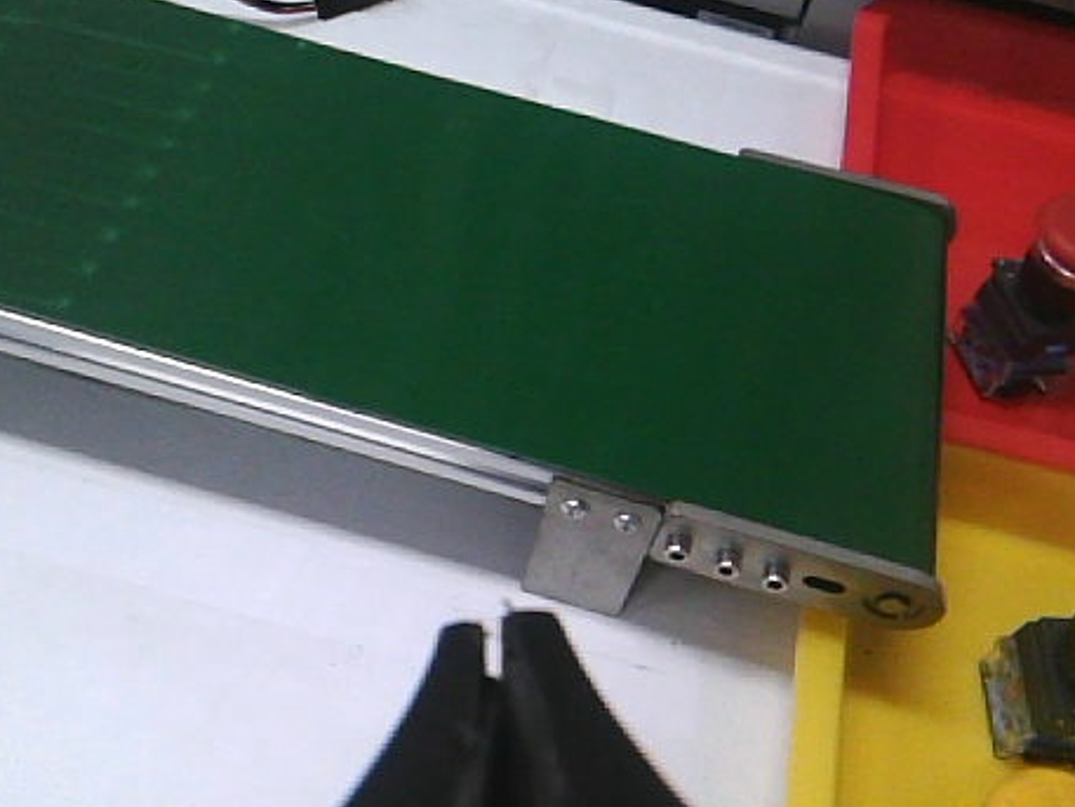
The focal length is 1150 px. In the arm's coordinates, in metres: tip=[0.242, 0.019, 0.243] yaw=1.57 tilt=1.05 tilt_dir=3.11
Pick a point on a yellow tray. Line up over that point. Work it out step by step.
Yellow tray: at (1026, 530)
Where the gripper would land: below the picture
Offset right in the picture ~ 0.198 m
Offset up in the picture ~ 0.169 m
Picture right, in the arm's axes = (cos(yaw), sin(yaw)) = (cos(1.57), sin(1.57)) = (0.001, 1.000)
Picture up, in the arm's axes = (-sin(yaw), cos(yaw)) = (-1.000, 0.001)
Move = offset right * picture right + offset up * picture up = 0.198 * (0.001, 1.000) + 0.169 * (-1.000, 0.001) = (-0.169, 0.198) m
Target = tip + move = (0.242, 0.019) + (-0.169, 0.198) = (0.073, 0.217) m
Length of the move = sqrt((-0.169)**2 + 0.198**2) = 0.260 m
Lined up already (within 0.02 m)? 0.260 >= 0.02, so no
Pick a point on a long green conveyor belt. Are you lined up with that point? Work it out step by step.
Long green conveyor belt: at (488, 288)
Where the gripper would land: below the picture
Offset right in the picture ~ 0.005 m
Offset up in the picture ~ 0.210 m
Picture right, in the arm's axes = (cos(yaw), sin(yaw)) = (cos(1.57), sin(1.57)) = (0.001, 1.000)
Picture up, in the arm's axes = (-sin(yaw), cos(yaw)) = (-1.000, 0.001)
Move = offset right * picture right + offset up * picture up = 0.005 * (0.001, 1.000) + 0.210 * (-1.000, 0.001) = (-0.210, 0.005) m
Target = tip + move = (0.242, 0.019) + (-0.210, 0.005) = (0.032, 0.024) m
Length of the move = sqrt((-0.210)**2 + 0.005**2) = 0.210 m
Lined up (within 0.02 m)? 0.210 >= 0.02, so no
